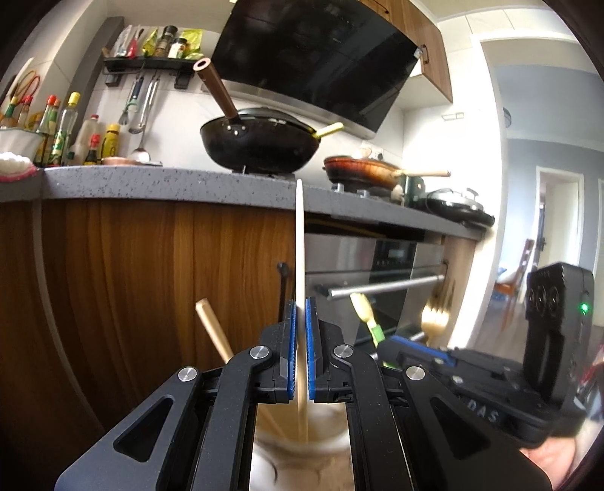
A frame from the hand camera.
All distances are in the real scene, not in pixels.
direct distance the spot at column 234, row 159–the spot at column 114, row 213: 36.2 centimeters
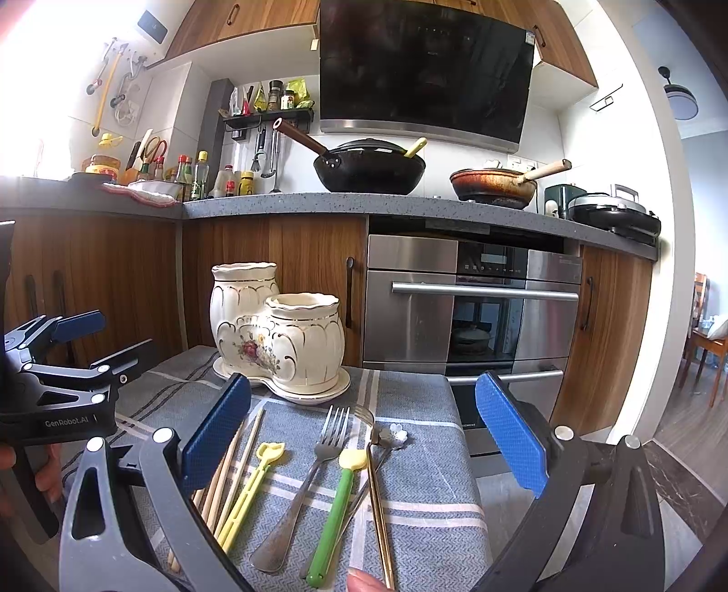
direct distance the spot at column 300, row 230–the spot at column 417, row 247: 25.8 centimeters
